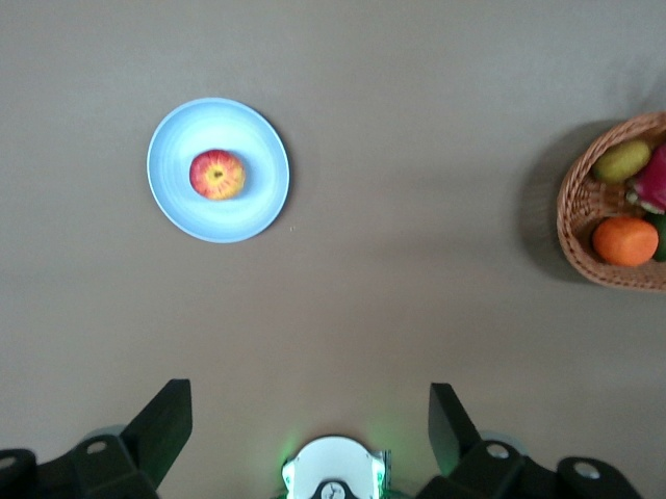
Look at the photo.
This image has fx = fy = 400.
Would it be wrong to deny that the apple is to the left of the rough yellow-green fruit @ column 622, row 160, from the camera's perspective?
Yes.
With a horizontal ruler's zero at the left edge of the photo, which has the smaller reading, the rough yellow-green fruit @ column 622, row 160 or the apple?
The apple.
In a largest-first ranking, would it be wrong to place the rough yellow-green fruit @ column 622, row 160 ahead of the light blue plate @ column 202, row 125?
Yes.
